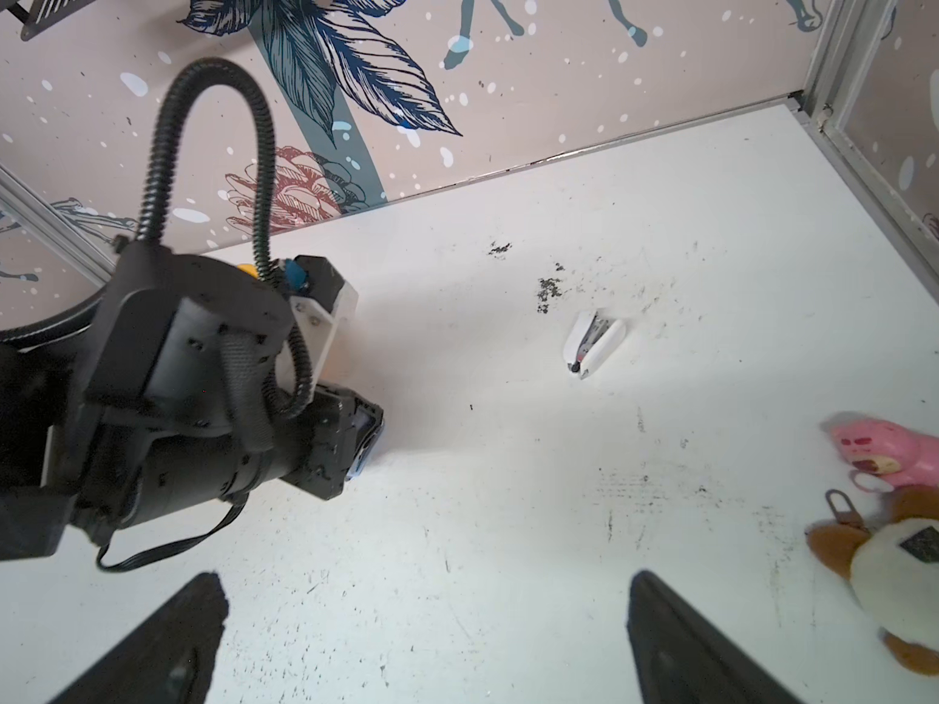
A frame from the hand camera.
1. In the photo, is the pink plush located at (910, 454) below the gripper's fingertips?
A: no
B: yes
A: no
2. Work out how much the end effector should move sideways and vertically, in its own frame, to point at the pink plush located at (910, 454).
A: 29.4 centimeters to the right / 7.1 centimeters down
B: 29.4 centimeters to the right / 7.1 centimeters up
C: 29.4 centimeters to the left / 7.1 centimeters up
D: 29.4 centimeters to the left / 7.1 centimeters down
A: 29.4 centimeters to the right / 7.1 centimeters down
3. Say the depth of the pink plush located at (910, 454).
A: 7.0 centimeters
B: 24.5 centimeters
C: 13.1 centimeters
B: 24.5 centimeters
